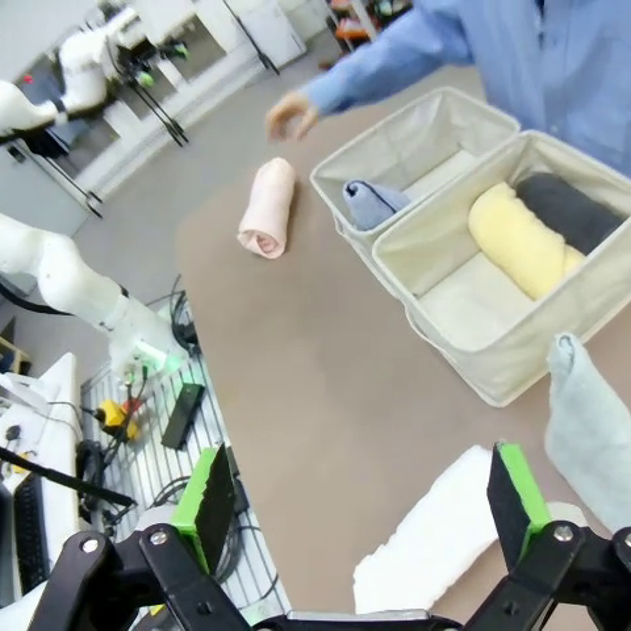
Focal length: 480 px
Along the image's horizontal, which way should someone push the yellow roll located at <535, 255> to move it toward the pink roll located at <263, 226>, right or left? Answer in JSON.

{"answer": "left"}

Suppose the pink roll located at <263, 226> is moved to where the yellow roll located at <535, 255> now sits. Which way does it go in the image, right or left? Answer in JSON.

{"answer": "right"}

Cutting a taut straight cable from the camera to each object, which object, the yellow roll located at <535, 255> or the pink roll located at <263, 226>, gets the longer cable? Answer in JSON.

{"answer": "the pink roll"}

